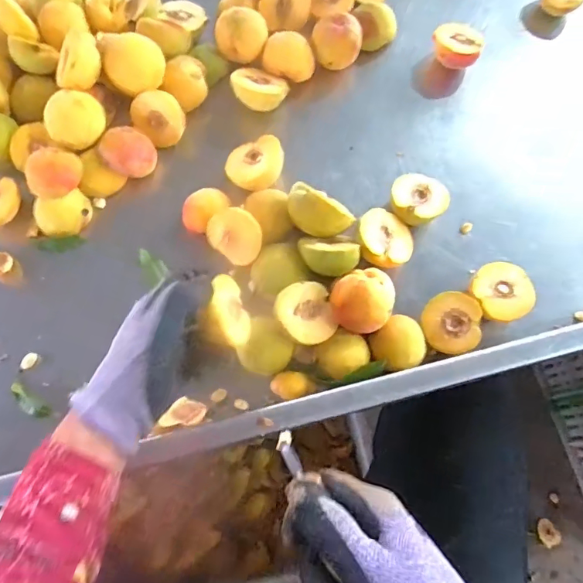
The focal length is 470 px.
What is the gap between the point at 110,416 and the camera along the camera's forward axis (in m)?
0.309

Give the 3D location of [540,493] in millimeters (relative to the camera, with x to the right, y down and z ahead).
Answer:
(403, 328, 756)

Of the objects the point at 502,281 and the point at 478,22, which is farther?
the point at 478,22

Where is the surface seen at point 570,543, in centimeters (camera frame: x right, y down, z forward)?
(44.4, 40.1, 74.4)

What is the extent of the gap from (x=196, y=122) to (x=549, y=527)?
31.78 inches

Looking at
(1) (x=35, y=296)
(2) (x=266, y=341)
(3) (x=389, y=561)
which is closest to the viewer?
(3) (x=389, y=561)

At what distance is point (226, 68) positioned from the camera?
550mm

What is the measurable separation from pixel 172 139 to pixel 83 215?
0.414ft

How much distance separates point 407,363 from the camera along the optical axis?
424 millimetres

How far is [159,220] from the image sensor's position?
1.657 ft

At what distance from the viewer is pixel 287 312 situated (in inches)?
16.67

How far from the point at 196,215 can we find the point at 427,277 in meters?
0.250

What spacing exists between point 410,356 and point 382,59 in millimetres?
384

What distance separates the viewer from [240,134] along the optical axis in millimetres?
548

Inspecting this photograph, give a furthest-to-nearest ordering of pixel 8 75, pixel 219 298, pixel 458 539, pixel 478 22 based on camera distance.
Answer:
pixel 458 539, pixel 478 22, pixel 8 75, pixel 219 298

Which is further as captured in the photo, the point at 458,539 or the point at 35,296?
the point at 458,539

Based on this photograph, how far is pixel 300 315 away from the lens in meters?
0.420

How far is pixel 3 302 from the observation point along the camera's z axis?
470 millimetres

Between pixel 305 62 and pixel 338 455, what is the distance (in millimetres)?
474

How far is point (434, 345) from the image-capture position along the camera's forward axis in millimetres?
433

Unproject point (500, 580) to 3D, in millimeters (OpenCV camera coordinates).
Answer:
(329, 454, 733)

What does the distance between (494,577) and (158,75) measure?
2.814ft

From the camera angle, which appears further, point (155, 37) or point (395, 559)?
point (155, 37)
